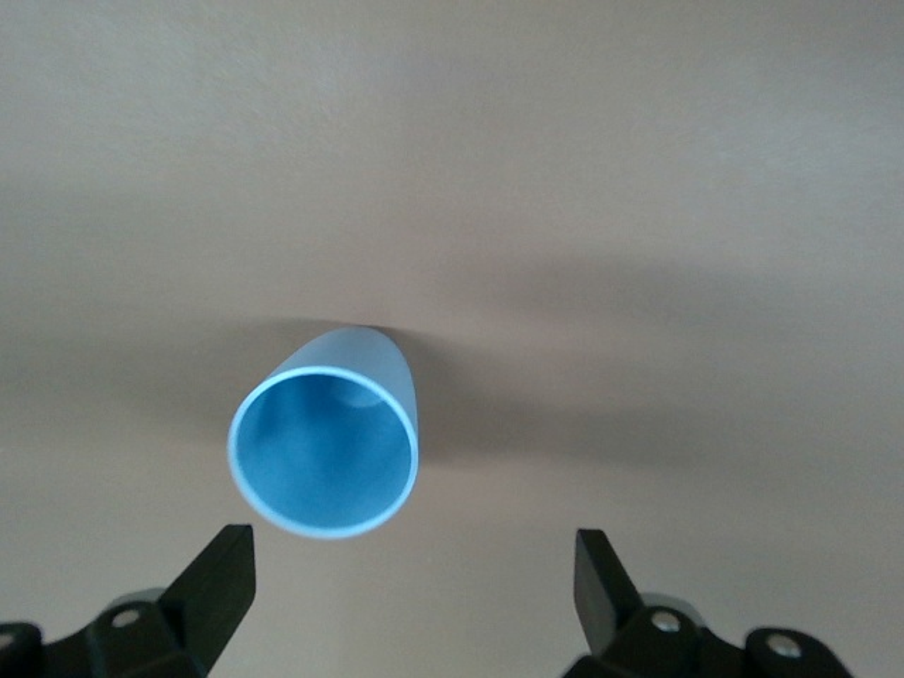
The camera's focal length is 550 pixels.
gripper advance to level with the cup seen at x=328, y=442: 13.2 centimetres
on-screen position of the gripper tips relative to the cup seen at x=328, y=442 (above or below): below
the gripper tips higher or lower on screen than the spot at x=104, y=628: higher
